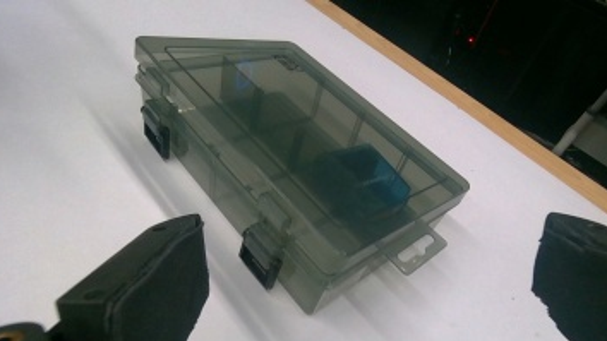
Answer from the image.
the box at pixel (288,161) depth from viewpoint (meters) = 0.272
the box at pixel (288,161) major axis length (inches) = 8.6
